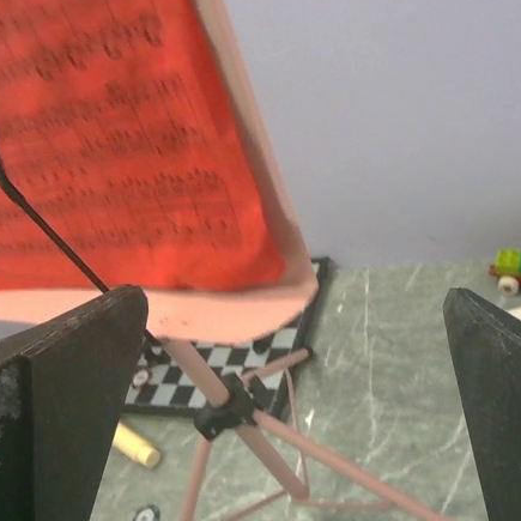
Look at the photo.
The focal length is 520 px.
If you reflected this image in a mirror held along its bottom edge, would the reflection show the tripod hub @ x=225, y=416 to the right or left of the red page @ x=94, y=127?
right

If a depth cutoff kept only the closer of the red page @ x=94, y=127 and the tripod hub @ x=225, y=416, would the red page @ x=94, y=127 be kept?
yes

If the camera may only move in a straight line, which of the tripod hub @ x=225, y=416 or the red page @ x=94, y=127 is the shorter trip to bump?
the red page

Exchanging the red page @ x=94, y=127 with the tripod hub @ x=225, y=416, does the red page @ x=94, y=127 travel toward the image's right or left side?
right

